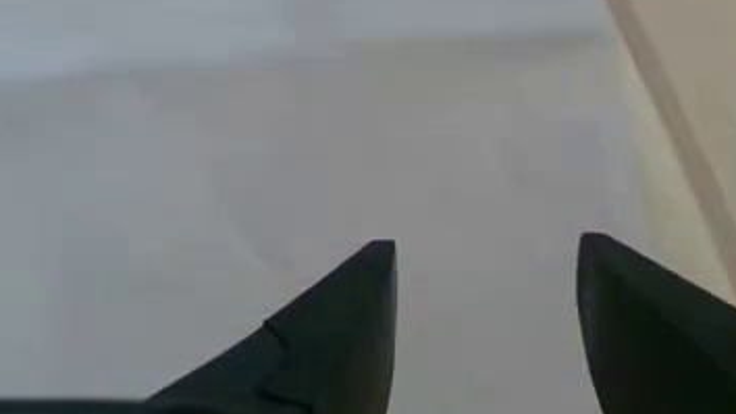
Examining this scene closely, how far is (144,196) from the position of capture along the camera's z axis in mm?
189

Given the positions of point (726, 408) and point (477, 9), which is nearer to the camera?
point (726, 408)

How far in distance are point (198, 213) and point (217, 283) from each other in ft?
0.07

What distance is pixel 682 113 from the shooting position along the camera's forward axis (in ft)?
0.56

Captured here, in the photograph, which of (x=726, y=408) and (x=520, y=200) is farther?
(x=520, y=200)

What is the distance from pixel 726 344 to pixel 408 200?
0.12 metres

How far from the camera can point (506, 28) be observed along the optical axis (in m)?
0.18

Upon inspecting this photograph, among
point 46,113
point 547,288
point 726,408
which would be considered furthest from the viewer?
point 46,113

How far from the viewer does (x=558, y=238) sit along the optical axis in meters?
0.17

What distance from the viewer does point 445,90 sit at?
0.18 meters

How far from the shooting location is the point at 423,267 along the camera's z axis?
0.17 metres

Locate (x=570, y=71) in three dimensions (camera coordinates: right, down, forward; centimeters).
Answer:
(5.5, -3.7, 17.6)

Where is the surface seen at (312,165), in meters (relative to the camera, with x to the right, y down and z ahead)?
(-0.014, -0.011, 0.183)

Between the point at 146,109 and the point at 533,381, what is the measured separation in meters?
0.13

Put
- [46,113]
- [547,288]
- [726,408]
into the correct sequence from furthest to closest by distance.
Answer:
[46,113] > [547,288] > [726,408]

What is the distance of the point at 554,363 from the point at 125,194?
121 mm

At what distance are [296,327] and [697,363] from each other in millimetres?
42

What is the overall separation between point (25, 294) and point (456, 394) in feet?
0.38

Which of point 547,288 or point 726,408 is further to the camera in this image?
point 547,288

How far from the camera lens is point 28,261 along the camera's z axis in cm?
19.1

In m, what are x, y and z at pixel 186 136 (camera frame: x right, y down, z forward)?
(-0.050, -0.020, 0.190)

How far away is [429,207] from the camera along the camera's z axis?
0.18 m

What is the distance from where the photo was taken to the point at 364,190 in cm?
18.0
